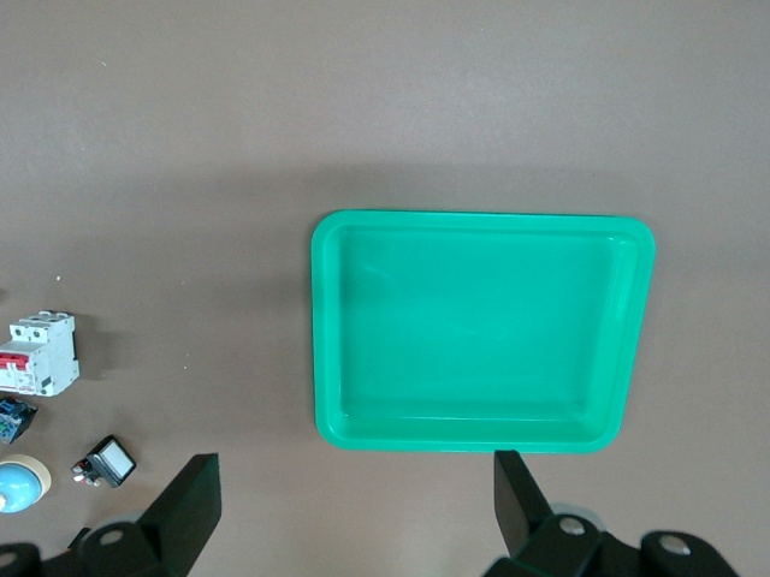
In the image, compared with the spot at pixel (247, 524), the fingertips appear higher.
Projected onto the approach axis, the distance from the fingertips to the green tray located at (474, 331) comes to 33.2 centimetres.
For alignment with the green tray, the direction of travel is right.
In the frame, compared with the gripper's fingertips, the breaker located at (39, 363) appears higher.
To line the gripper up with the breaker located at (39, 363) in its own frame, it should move 32.6 centimetres left and 4.4 centimetres down.
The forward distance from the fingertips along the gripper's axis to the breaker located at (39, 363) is 28.5 centimetres.
